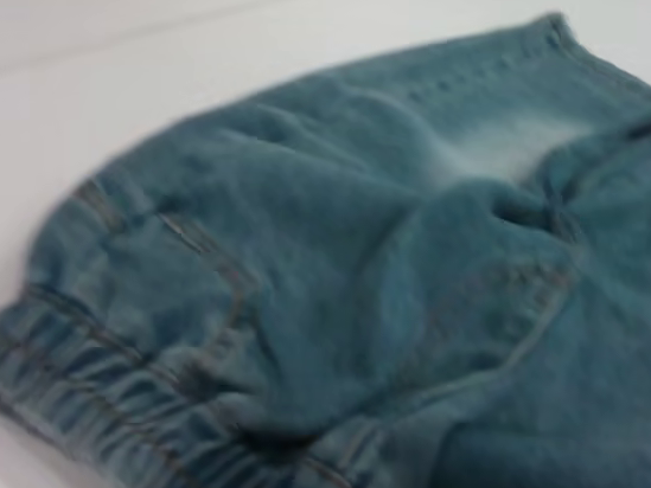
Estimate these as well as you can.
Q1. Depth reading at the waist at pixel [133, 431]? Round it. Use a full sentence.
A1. The waist at pixel [133, 431] has a depth from the camera of 25 centimeters.

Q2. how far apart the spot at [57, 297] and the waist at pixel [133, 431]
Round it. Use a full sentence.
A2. Between the spot at [57, 297] and the waist at pixel [133, 431], the distance is 7 centimeters.

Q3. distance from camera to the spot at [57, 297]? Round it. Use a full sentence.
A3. The spot at [57, 297] has a depth from the camera of 28 centimeters.

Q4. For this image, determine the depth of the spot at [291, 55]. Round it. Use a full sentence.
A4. The range from the camera to the spot at [291, 55] is 48 centimeters.

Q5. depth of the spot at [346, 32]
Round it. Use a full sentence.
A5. As far as I can tell, the spot at [346, 32] is 52 centimeters from the camera.

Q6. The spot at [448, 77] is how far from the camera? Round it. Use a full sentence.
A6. The distance between the lens and the spot at [448, 77] is 49 centimeters.

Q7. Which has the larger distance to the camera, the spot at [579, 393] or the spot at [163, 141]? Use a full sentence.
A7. Of the spot at [579, 393] and the spot at [163, 141], the one sitting further away is the spot at [163, 141].

